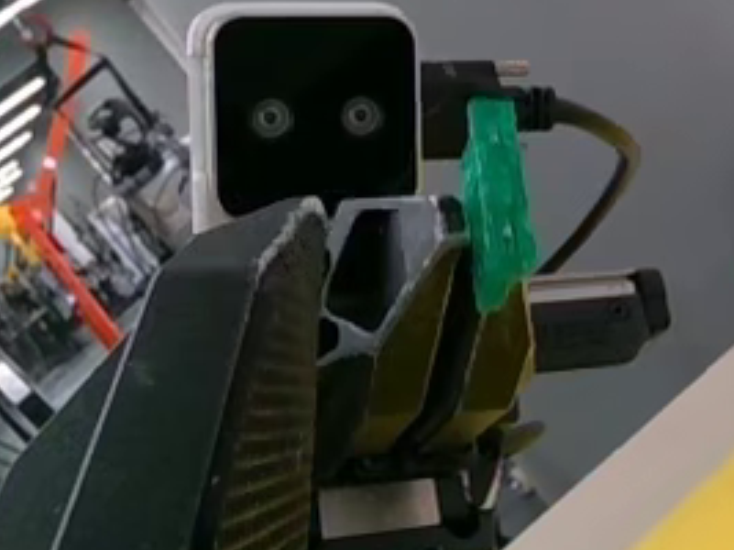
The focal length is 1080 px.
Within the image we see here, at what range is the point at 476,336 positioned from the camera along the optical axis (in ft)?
0.471

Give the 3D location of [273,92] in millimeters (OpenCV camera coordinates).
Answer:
(-18, -36, 213)

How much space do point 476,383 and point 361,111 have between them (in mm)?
82

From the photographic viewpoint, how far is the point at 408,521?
0.176 metres

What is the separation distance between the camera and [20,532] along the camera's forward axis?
0.064 meters

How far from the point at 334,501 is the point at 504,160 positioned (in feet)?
0.233

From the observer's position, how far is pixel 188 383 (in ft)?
0.227

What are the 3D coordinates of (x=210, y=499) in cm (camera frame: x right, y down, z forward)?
(-0.9, 1.2, 6.4)

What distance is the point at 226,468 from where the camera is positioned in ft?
0.215

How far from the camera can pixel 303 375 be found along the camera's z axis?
3.60 inches

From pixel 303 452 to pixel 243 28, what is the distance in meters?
0.137

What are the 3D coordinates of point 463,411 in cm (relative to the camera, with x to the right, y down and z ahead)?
(1.4, 1.9, 15.7)

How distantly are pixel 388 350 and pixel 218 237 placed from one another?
0.245ft

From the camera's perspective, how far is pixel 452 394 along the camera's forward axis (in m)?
0.156

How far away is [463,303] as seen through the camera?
5.60 inches

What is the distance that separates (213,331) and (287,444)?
0.014m

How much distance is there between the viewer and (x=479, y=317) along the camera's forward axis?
5.53 inches
